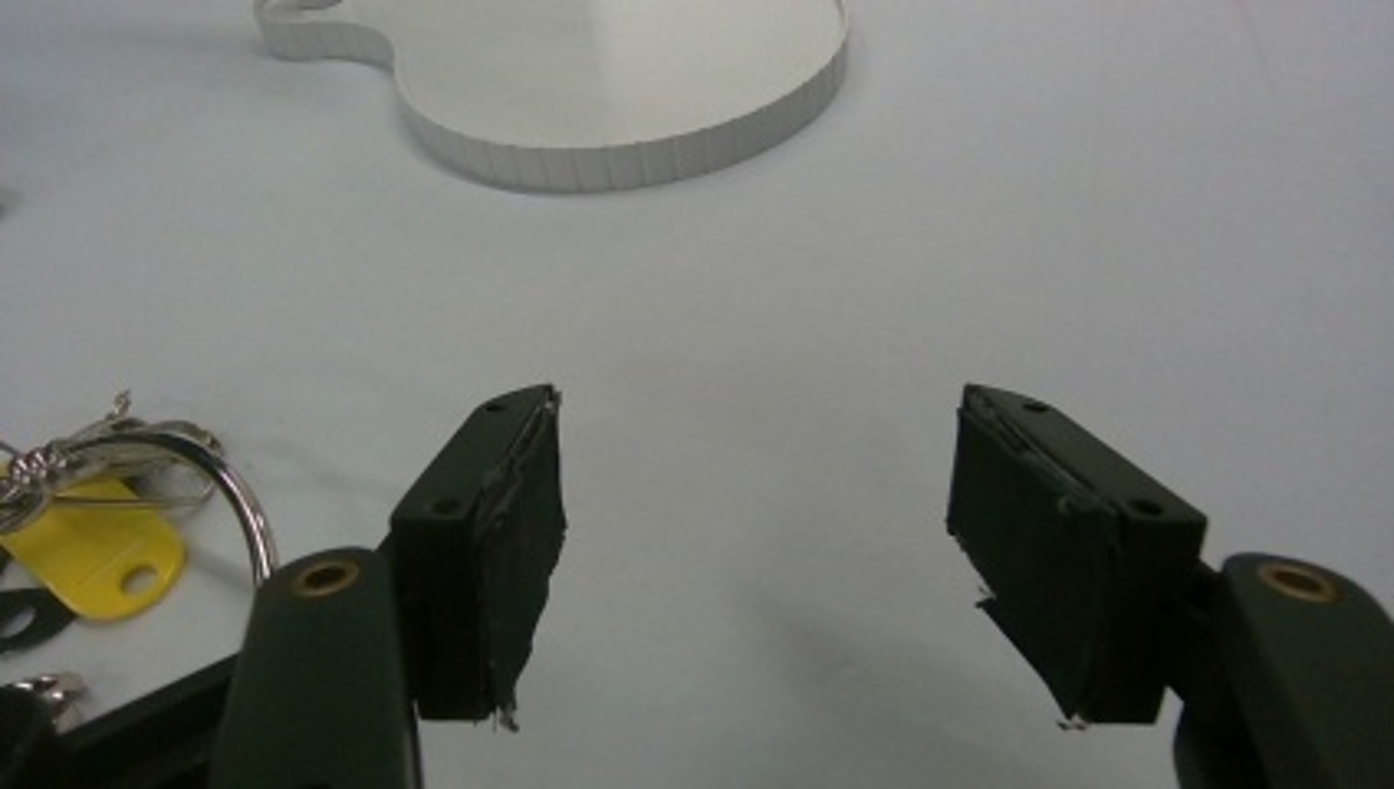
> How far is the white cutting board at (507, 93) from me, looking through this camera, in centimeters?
approximately 24.2 cm
